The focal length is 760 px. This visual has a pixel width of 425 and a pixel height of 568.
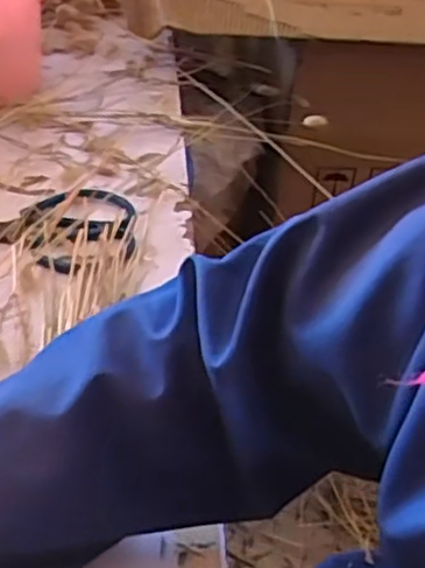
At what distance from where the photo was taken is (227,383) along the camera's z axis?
376 millimetres

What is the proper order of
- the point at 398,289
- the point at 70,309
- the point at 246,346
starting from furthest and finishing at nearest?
the point at 70,309 > the point at 246,346 > the point at 398,289

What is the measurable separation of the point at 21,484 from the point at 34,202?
404 millimetres

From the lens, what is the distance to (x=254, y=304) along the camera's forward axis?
361mm

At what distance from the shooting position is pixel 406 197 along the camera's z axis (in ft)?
1.126

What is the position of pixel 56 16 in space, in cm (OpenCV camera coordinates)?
(-21.4, -36.6, 100.1)

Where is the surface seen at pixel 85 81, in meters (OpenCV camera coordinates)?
(-0.157, -0.251, 0.912)

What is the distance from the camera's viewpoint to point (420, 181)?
1.117 feet

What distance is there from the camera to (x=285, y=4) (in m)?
0.874

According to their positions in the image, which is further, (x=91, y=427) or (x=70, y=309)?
(x=70, y=309)

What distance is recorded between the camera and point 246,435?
1.287 ft

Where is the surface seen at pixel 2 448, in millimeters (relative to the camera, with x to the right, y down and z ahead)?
(-108, 84, 390)

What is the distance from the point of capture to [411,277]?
0.314m

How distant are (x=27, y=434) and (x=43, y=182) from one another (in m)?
0.420

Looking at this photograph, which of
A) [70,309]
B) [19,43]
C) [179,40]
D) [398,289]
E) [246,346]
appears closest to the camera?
[398,289]

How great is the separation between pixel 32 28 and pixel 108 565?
61.2 centimetres

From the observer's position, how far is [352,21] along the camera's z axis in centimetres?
86.6

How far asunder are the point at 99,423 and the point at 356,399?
0.434 feet

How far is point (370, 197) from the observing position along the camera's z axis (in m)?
0.347

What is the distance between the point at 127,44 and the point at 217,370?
731 millimetres

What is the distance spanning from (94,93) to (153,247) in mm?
295

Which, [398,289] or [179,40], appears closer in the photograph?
[398,289]
